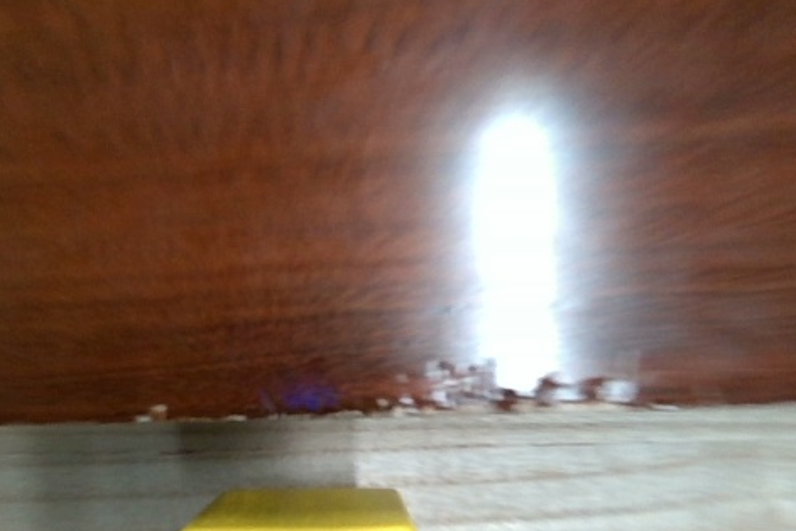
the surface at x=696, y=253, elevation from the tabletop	0.0 cm
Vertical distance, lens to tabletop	13.2 cm
